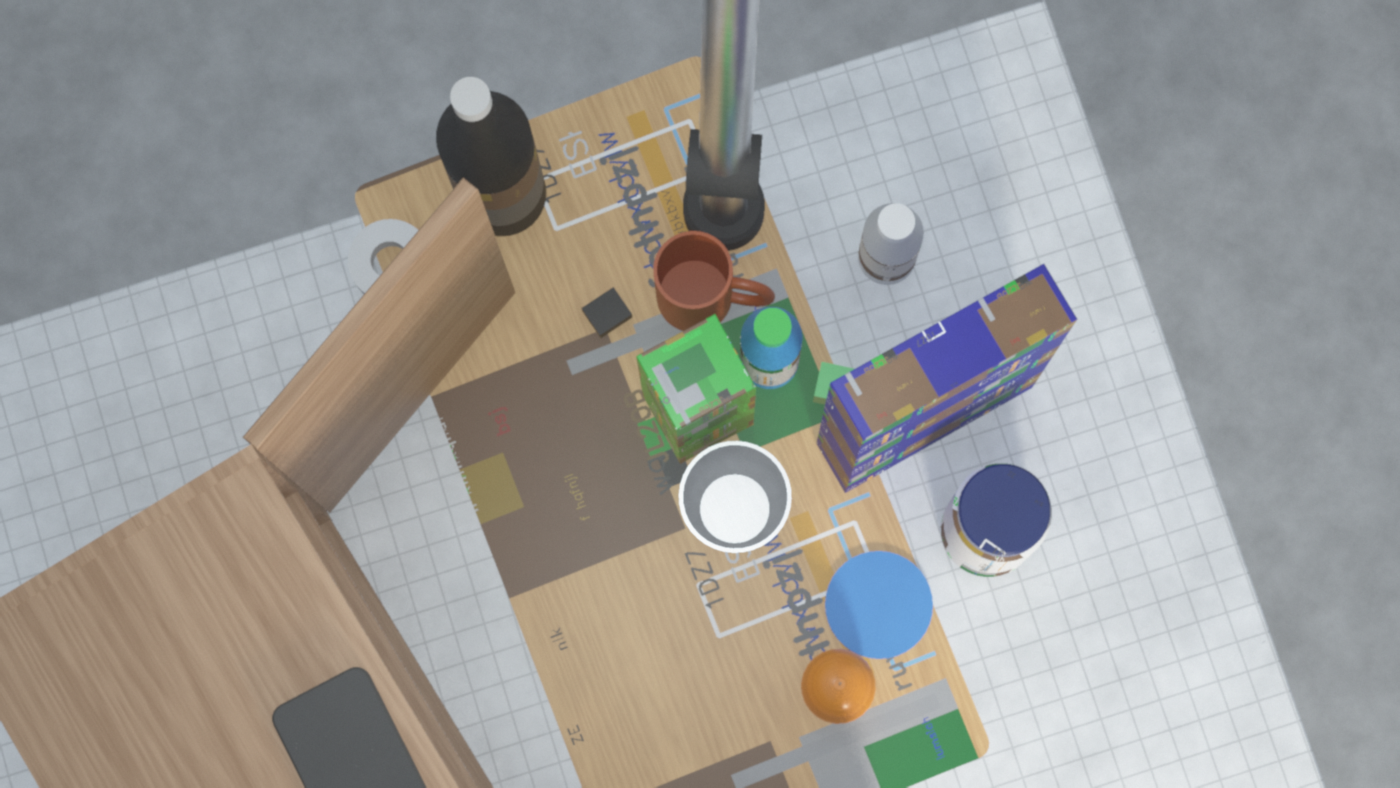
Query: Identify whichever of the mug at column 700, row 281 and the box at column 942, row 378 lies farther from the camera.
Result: the mug
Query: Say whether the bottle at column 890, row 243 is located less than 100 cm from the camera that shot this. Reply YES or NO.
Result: NO
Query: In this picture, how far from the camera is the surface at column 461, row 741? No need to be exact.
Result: 223 cm
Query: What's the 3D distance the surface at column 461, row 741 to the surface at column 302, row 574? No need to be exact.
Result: 38 cm
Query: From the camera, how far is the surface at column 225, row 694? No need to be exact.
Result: 188 cm
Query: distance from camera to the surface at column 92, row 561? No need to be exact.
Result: 190 cm
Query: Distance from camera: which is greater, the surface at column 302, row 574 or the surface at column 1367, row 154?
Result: the surface at column 1367, row 154
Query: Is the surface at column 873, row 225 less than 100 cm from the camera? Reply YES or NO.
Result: NO
